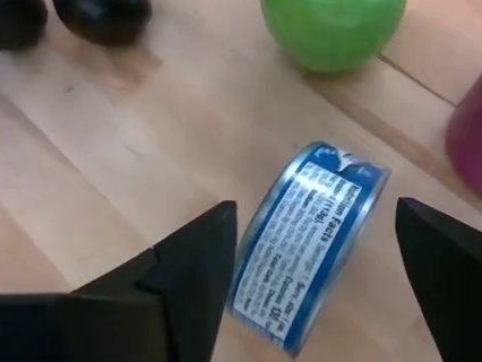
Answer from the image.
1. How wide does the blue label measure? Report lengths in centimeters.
about 3.3cm
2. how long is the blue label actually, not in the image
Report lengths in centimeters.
about 7.4cm
